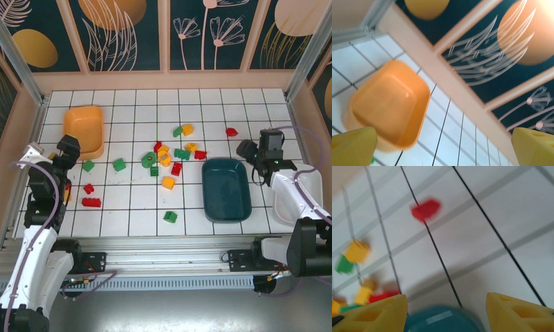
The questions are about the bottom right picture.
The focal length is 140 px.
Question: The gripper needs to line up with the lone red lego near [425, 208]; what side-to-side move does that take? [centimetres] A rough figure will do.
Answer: Left: 3 centimetres.

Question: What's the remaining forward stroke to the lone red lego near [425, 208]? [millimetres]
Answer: Around 185 millimetres.

